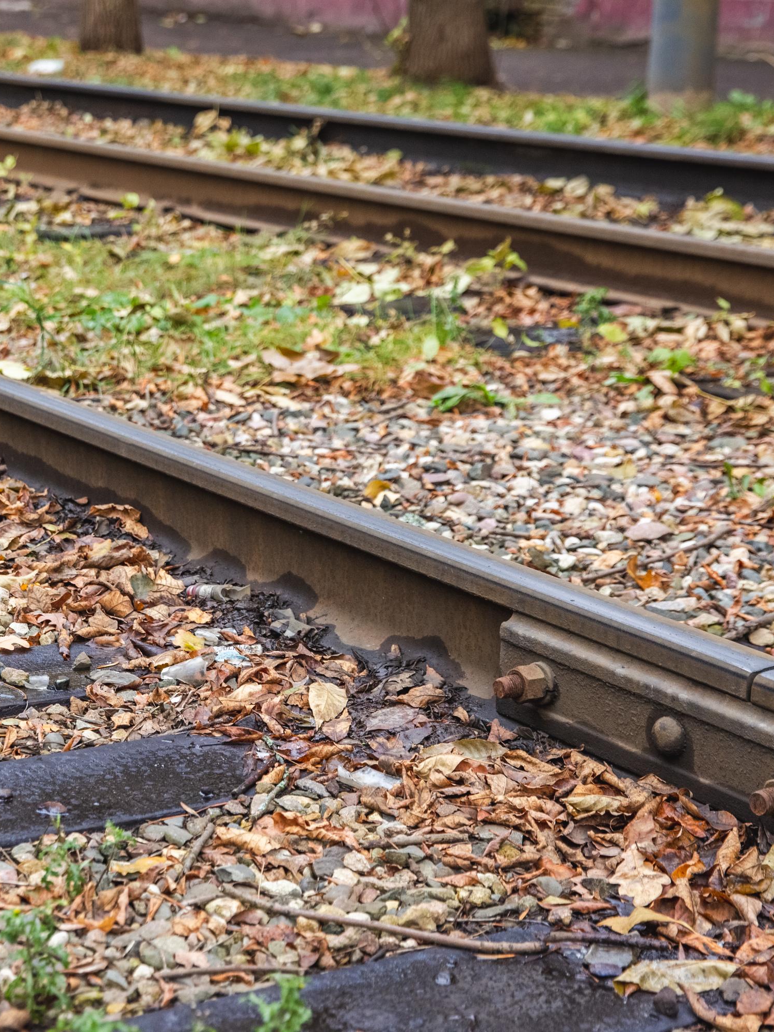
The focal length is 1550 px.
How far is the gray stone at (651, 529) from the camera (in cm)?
430.9
